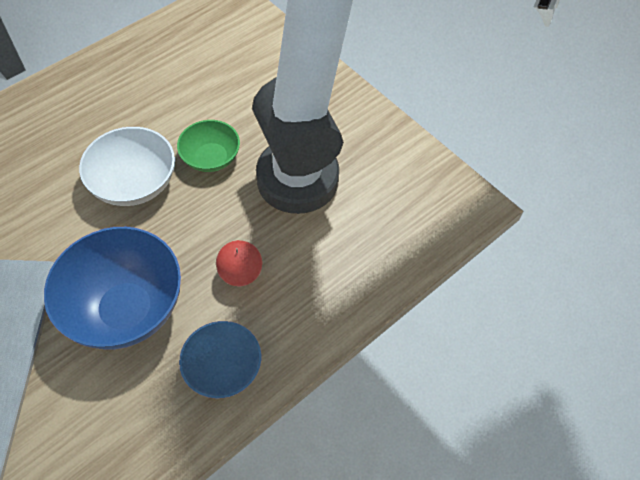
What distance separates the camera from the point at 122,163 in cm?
106.1

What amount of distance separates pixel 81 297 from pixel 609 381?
1.342m

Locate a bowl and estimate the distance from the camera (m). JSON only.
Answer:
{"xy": [113, 288], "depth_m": 0.948}

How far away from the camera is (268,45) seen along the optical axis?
121.0cm

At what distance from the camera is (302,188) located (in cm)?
100.5

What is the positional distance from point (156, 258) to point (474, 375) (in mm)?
1036

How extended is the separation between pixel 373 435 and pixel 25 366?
0.956 meters

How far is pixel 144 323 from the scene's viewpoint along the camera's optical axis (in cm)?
91.9

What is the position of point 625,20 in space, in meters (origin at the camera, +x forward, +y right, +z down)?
(2.410, 1.084, -0.779)

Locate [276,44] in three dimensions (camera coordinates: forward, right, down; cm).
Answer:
(121.1, -7.8, -34.9)

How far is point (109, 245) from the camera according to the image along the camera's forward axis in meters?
0.940

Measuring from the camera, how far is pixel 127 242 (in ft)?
3.086

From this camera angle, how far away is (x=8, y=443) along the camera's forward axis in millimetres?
828

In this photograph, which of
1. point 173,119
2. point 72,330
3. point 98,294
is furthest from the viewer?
point 173,119

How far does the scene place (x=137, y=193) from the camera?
1.033 meters

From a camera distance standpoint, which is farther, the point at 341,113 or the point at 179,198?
the point at 341,113

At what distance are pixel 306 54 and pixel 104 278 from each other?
1.386 ft

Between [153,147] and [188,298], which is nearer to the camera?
[188,298]
